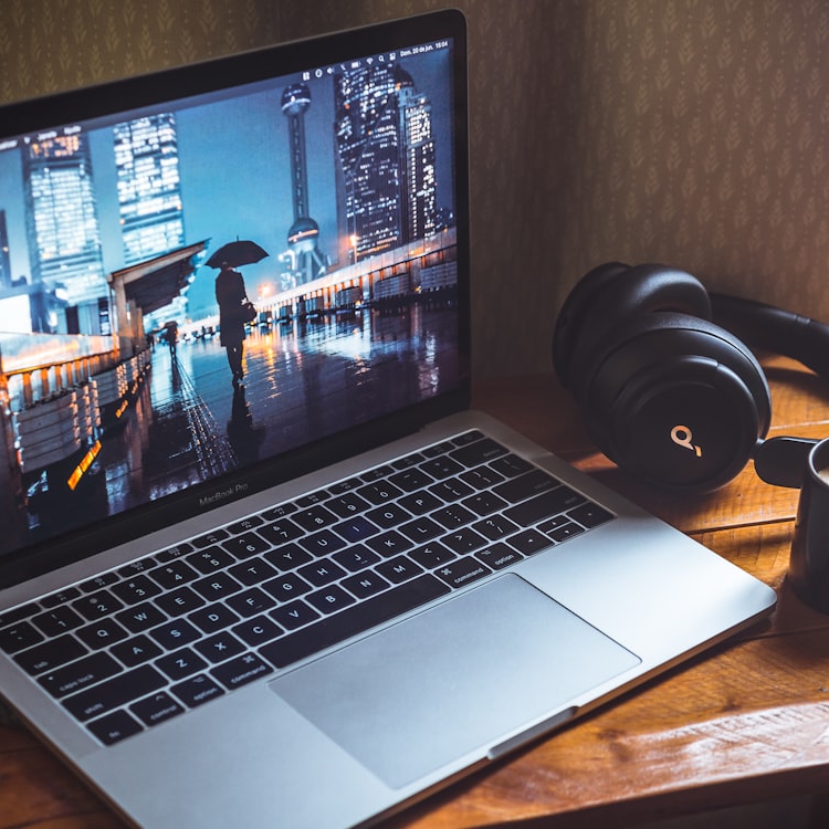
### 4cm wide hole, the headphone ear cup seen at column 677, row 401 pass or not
No.

